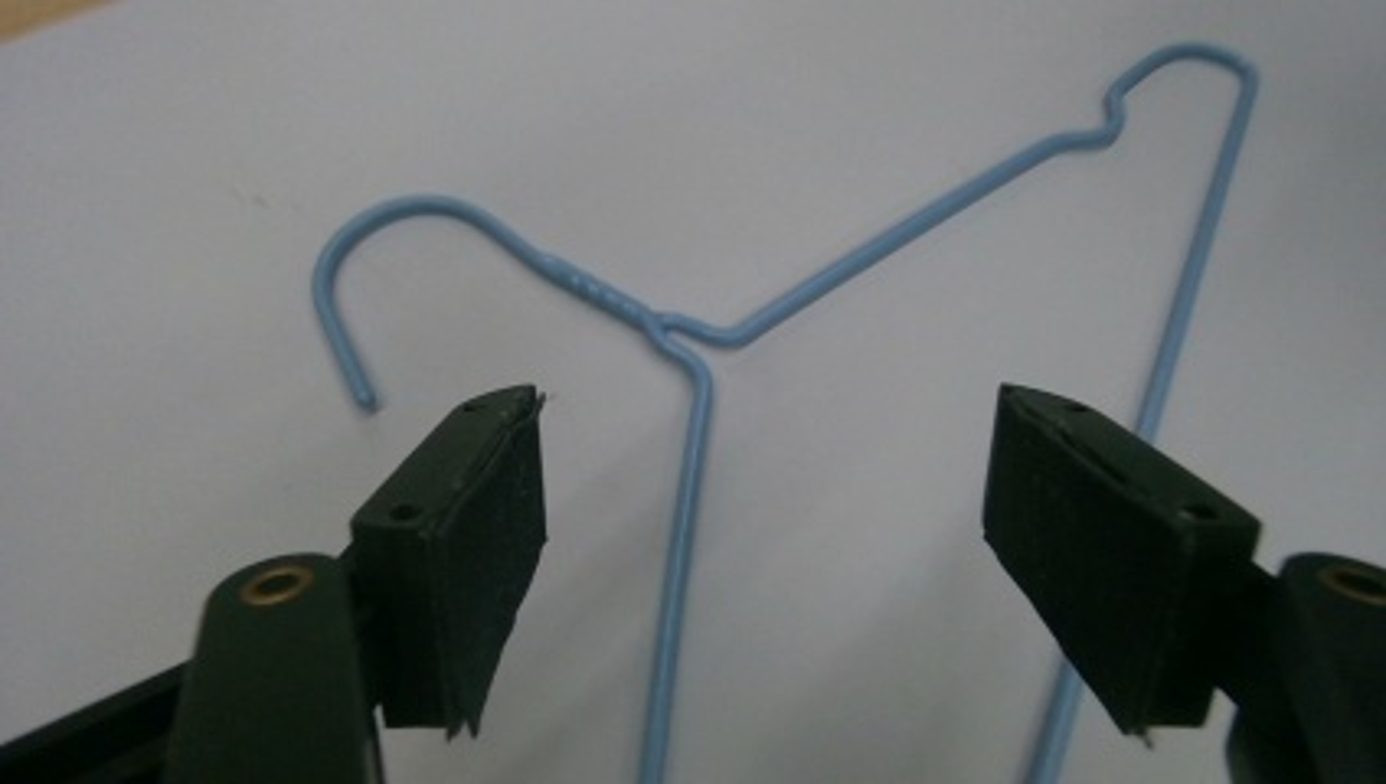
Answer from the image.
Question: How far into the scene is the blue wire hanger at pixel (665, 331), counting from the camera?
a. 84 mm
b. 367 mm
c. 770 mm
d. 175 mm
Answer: d

